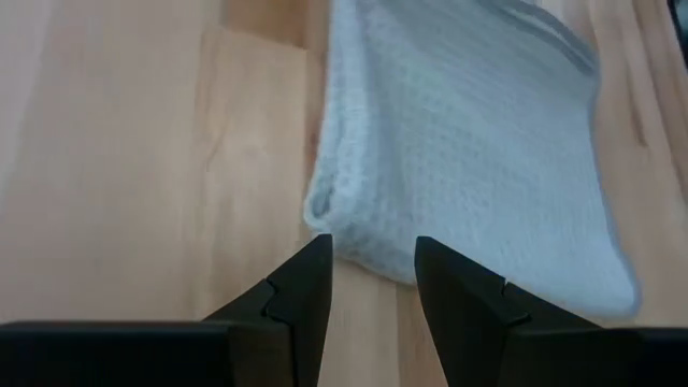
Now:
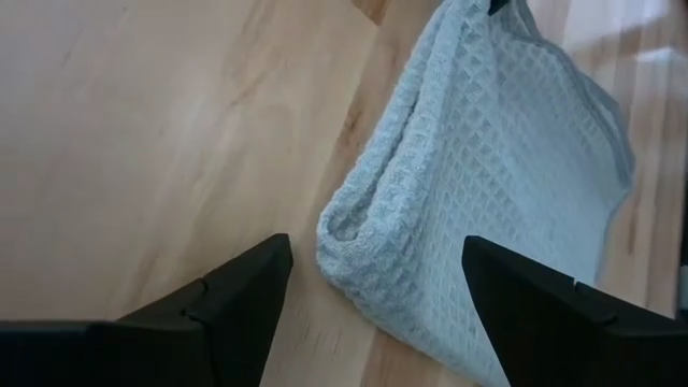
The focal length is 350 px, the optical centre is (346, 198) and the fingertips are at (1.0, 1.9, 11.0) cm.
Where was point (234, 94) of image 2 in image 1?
[207, 151]
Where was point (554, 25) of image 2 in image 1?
out of view
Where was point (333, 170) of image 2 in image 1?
[308, 175]
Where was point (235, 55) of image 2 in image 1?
[198, 121]
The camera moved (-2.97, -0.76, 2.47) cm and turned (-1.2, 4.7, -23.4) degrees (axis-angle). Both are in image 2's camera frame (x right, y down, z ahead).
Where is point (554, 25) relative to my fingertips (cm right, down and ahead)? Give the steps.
Same point in image 1: out of view, so can't triangulate
Estimated depth ≈ 22.2 cm
Right of the camera ≈ 13.4 cm
Down from the camera ≈ -11.2 cm
From the fingertips = (right, down, depth) - fingertips = (13.4, -11.2, 22.2) - (1.0, 1.9, 11.0) = (12.4, -13.1, 11.2) cm
Is that point where the fingertips would close? no
